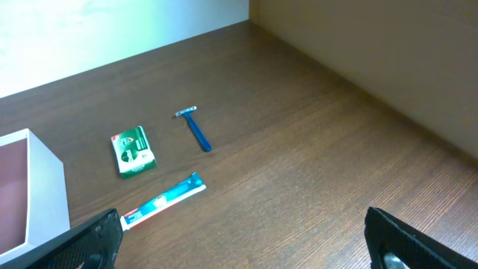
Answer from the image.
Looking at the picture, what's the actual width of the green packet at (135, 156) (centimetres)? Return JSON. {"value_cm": 5.5}
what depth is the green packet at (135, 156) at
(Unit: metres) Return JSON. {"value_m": 0.403}
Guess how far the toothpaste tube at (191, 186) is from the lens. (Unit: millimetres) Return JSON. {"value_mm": 384}
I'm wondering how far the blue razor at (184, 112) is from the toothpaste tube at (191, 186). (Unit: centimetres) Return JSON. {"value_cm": 17.5}
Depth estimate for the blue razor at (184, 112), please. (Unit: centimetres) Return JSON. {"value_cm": 49.9}
